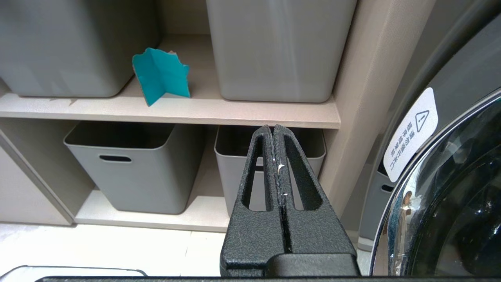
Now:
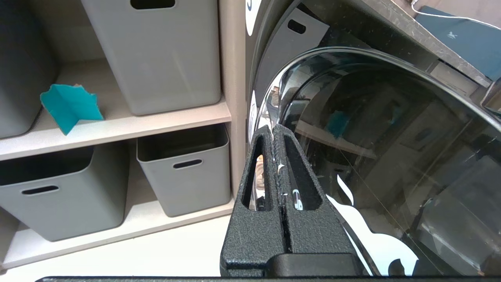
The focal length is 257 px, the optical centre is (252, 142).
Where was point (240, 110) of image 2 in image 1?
[363, 118]
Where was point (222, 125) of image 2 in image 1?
[320, 132]
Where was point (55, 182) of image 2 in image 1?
[129, 154]
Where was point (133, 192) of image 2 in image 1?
[200, 182]
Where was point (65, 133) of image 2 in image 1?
[148, 104]
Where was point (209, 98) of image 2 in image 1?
[317, 96]
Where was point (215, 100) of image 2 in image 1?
[322, 99]
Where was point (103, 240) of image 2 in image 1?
[162, 224]
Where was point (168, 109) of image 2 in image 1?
[263, 99]
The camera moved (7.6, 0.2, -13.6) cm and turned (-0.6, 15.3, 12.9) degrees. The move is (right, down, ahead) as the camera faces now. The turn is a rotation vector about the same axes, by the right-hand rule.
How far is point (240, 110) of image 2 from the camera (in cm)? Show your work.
Same point in image 1: (363, 118)
Lens distortion: small
With the camera's turn undone = (363, 118) rotated by (0.6, -15.3, -12.9) degrees = (281, 102)
Shift in x = 281 − 240 = 41 px
Pixels from centre = 281 − 252 = 29 px
Depth = (focal length × move right − pixels from centre × move ahead) / shift = (257 × 7.6 − 29 × (-13.6)) / 41 = (1953.2 − (-394.4)) / 41 = 2347.6 / 41 = 57.3 cm
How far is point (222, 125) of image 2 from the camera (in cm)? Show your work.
Same point in image 1: (320, 132)
Lens distortion: small
With the camera's turn undone = (320, 132) rotated by (0.6, -15.3, -12.9) degrees = (246, 123)
Shift in x = 246 − 222 = 24 px
Pixels from centre = 246 − 252 = -6 px
Depth = (focal length × move right − pixels from centre × move ahead) / shift = (257 × 7.6 − (-6) × (-13.6)) / 24 = (1953.2 − 81.6) / 24 = 1871.6 / 24 = 78.0 cm
